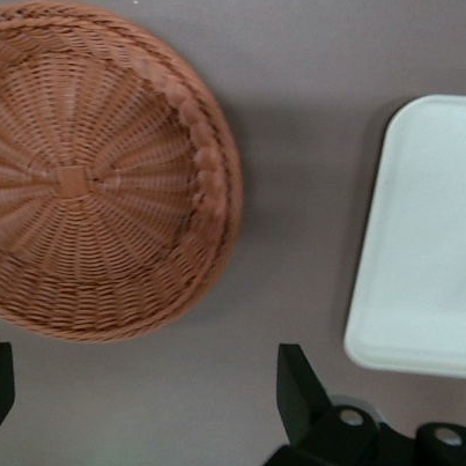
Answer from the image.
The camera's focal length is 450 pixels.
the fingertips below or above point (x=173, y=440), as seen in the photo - Above.
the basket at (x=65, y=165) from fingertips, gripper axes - Left: 9 cm, then up: 5 cm, then forward: 25 cm.
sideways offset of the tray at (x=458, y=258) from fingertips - Right: 26 cm.
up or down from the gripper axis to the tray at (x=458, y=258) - Down.
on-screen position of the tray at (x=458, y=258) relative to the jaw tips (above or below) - Above.
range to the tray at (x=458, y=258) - 40 cm.
